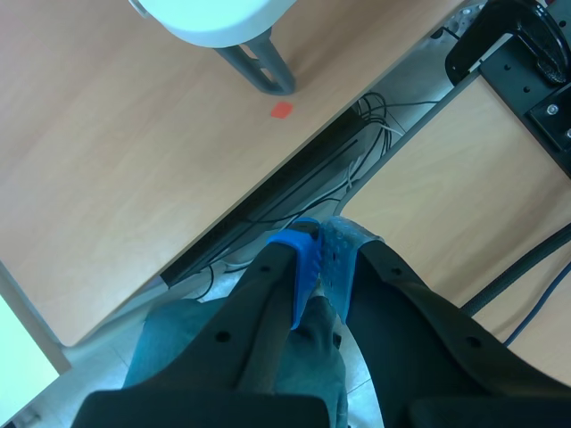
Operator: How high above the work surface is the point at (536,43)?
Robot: It's 1.0 in up.
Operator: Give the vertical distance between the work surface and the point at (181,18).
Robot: It's 8.8 in up.
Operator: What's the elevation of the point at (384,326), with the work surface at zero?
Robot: It's 13.0 in up.
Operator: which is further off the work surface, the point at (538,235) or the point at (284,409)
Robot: The point at (284,409) is higher.
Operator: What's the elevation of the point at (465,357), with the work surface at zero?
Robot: Its height is 13.9 in.
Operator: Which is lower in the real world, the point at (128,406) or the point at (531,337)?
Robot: It's the point at (531,337).
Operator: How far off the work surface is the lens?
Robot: The camera is at 16.6 in.
